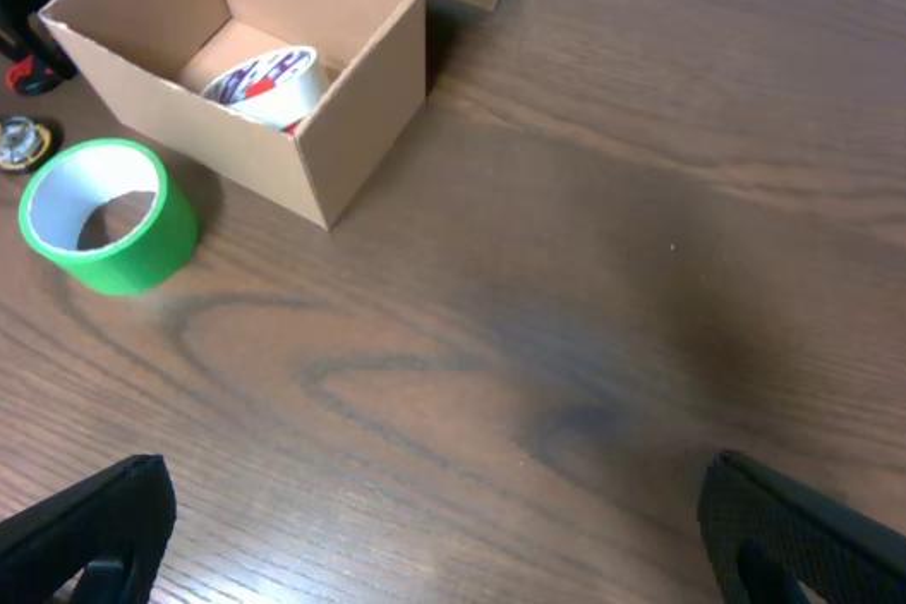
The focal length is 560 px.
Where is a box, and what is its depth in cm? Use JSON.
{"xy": [153, 38], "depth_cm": 40.0}
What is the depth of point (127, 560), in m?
0.084
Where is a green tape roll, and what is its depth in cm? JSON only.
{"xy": [103, 169], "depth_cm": 36.7}
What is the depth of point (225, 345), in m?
0.348
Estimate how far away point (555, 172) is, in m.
0.399
